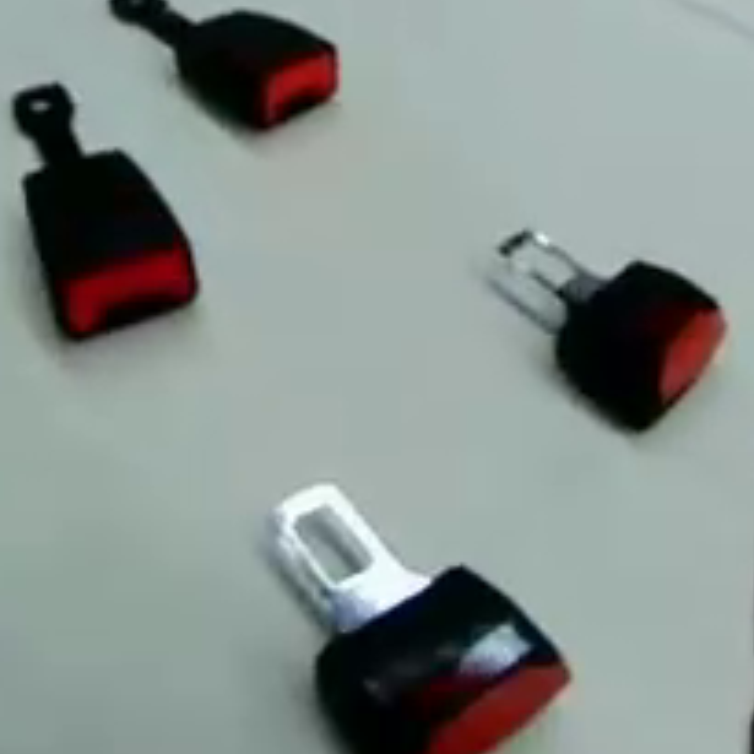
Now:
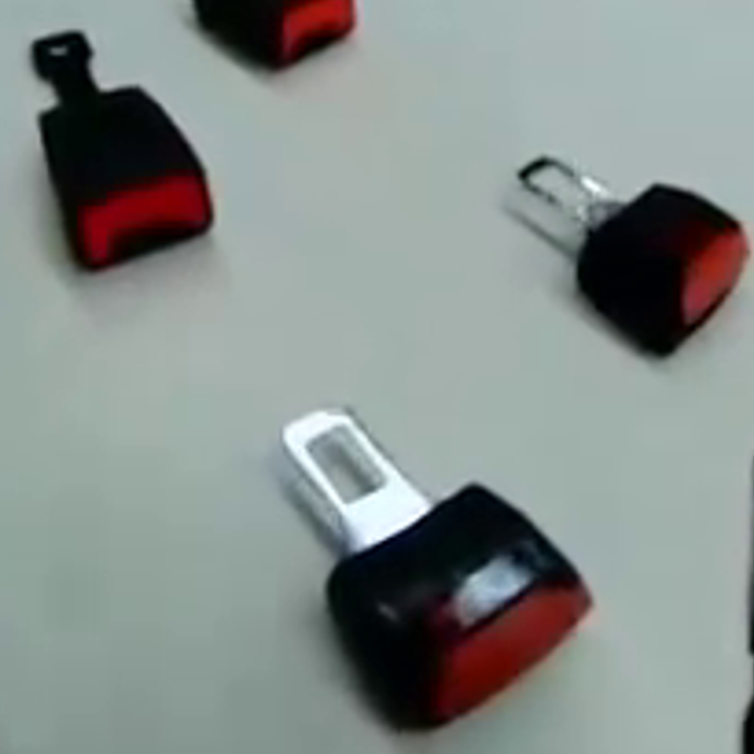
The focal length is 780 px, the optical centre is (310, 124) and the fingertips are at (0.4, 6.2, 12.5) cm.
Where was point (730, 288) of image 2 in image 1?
[706, 365]
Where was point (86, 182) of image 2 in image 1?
[71, 250]
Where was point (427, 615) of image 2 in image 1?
[413, 692]
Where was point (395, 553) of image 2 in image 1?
[383, 632]
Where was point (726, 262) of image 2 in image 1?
[703, 341]
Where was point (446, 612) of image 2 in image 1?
[432, 689]
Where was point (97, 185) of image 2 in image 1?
[82, 255]
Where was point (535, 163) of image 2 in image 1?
[515, 237]
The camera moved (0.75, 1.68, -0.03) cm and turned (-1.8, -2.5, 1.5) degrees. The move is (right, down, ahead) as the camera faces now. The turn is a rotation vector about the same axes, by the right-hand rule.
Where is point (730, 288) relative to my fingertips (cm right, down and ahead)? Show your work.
Same point in image 1: (706, 365)
Lens distortion: too large to triangulate
Depth by eye ~ 23.0 cm
Right of the camera ~ 14.0 cm
Down from the camera ~ 5.5 cm
Offset = (right, down, depth) - fingertips = (14.0, 5.5, 23.0) - (0.4, 6.2, 12.5) = (13.6, -0.7, 10.5) cm
If I closed now, would that point be between the fingertips? no
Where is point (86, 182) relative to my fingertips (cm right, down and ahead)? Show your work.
Same point in image 1: (71, 250)
Lens distortion: too large to triangulate
Depth by eye ~ 24.5 cm
Right of the camera ~ -7.3 cm
Down from the camera ~ 1.9 cm
Offset = (right, down, depth) - fingertips = (-7.3, 1.9, 24.5) - (0.4, 6.2, 12.5) = (-7.7, -4.3, 12.0) cm
If I closed now, would that point be between the fingertips? no
